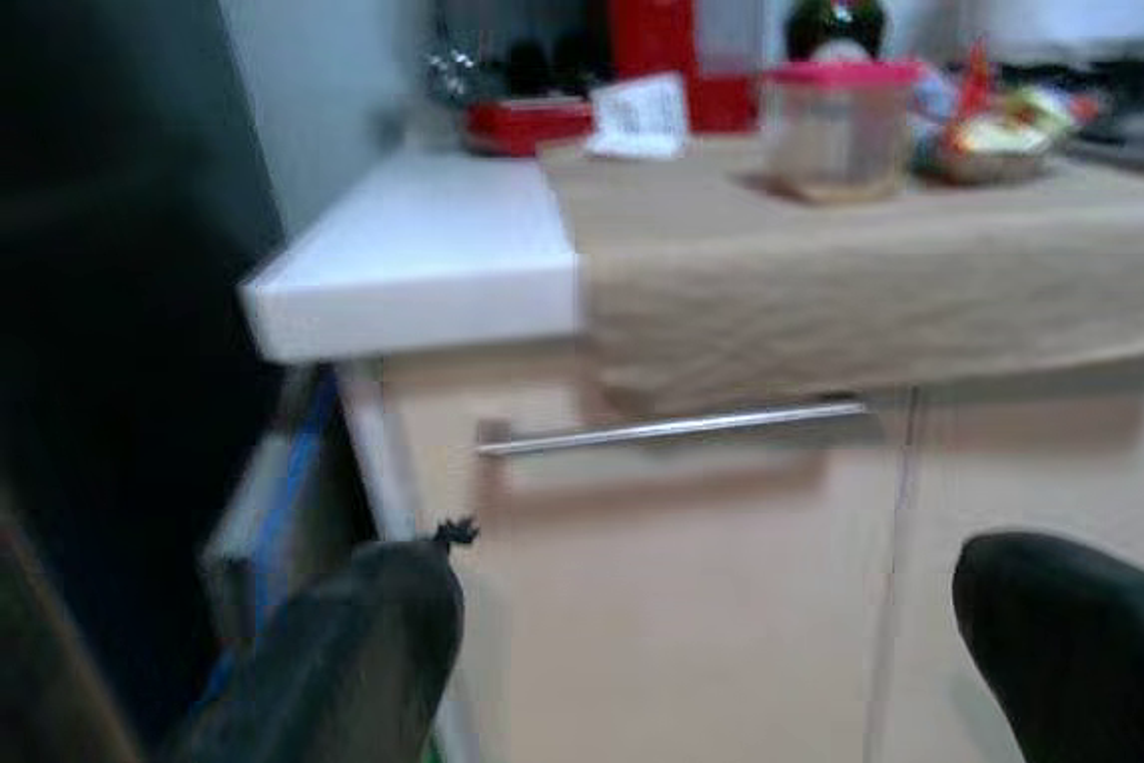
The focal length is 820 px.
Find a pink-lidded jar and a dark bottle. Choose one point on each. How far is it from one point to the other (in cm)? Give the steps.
Pink-lidded jar: at (835, 128), depth ≈ 42.6 cm
Dark bottle: at (819, 28), depth ≈ 76.6 cm
Gap across the image ≈ 24.8 cm
Depth gap = 76.6 − 42.6 = 34.0 cm
Straight-line distance = √(gap across the image² + depth gap²) = √(24.8² + 34.0²) = 42.1 cm
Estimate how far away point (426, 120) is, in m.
0.853
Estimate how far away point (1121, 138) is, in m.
0.537
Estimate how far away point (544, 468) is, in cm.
44.6
